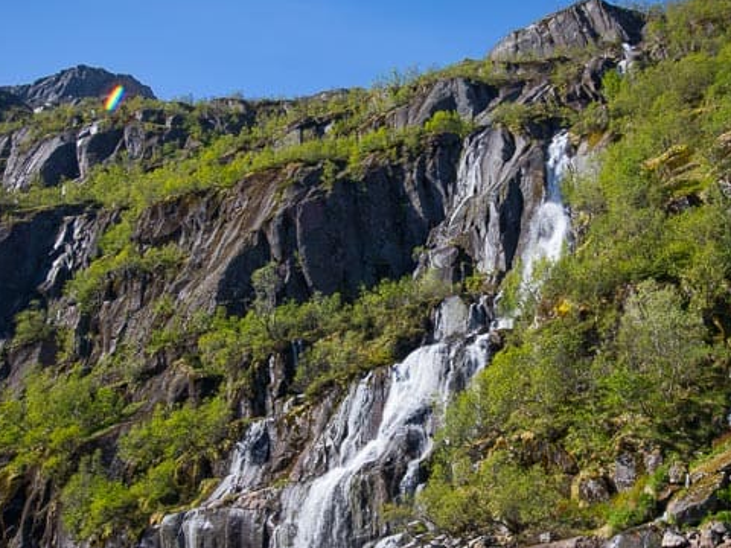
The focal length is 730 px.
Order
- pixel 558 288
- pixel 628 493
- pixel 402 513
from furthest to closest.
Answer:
pixel 558 288, pixel 402 513, pixel 628 493

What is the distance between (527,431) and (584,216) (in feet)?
115

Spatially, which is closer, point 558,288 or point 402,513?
point 402,513

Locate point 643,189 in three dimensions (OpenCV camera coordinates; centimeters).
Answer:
(2613, -794, 6649)

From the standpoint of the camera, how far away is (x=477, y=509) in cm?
4310

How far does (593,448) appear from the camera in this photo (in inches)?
1716

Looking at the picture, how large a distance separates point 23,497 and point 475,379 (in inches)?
2157

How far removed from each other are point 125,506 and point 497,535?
4371 cm

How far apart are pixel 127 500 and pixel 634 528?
54.0 meters

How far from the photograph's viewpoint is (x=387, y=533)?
51805mm

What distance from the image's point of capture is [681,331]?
4423 cm

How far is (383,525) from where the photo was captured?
52.5m

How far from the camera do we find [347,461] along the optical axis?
6213cm

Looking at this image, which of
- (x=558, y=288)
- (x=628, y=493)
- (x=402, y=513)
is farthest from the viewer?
(x=558, y=288)

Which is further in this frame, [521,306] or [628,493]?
[521,306]

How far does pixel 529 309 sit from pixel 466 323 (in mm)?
13481

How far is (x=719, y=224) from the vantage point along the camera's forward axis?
174 ft

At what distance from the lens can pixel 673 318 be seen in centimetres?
4458

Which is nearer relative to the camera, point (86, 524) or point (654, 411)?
point (654, 411)

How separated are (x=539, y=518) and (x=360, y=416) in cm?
2848

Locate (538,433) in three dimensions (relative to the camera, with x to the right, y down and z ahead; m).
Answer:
(11.66, 10.73, 47.92)

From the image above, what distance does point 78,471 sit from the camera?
81.1 meters

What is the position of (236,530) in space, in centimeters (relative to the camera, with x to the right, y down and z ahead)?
(-1025, 2080, 5997)
